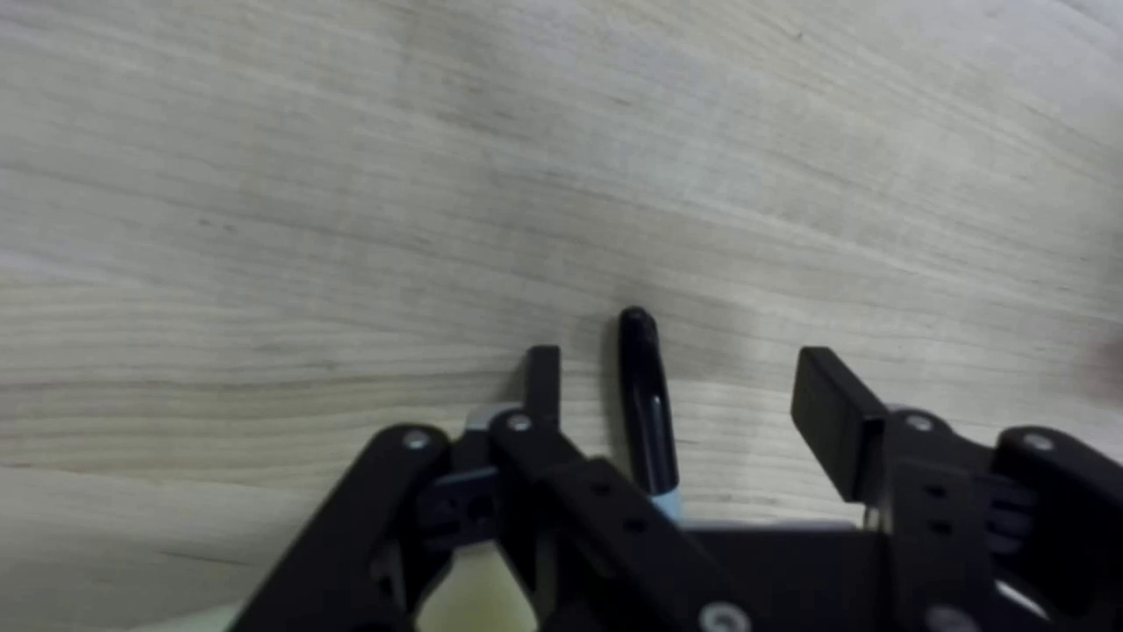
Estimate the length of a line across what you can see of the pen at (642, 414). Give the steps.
Real span ≈ 1.2 cm
Edges: (622, 417), (670, 410)
Span in pixels = √((670 - 622)² + (417 - 410)²) = 49 px
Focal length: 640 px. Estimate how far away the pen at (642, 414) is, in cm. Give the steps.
Depth = focal length × real span / span in pixels = 640 × 1.2 / 49 = 15.7 cm
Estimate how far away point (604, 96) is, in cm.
15.3
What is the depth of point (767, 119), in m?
0.166
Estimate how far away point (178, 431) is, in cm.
14.4
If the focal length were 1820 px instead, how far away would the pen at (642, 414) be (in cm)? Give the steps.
Depth = focal length × real span / span in pixels = 1820 × 1.2 / 49 = 44.6 cm
